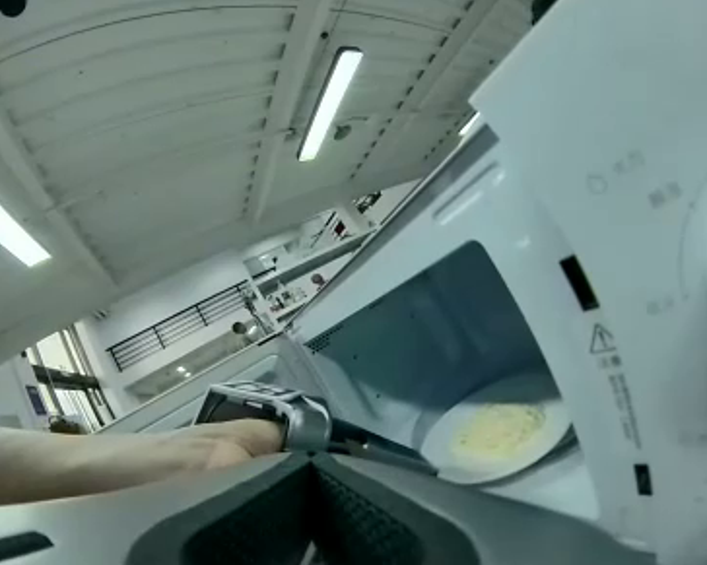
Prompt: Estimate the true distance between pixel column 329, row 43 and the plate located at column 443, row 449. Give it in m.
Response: 2.61m.

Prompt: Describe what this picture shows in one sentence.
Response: A tilted view from a gripper shows an open white microwave with a plate of pale yellow food inside, a hand and another gripper-like device at the left, and a large white room with long ceiling lights behind.

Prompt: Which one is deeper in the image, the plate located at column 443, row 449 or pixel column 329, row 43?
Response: Pixel column 329, row 43.

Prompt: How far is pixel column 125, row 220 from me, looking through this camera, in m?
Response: 2.21m.

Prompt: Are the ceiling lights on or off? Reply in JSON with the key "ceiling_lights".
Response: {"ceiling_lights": "on"}

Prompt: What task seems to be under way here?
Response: Handling a plate of food in a microwave

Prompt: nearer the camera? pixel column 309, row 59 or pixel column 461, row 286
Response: Pixel column 461, row 286.

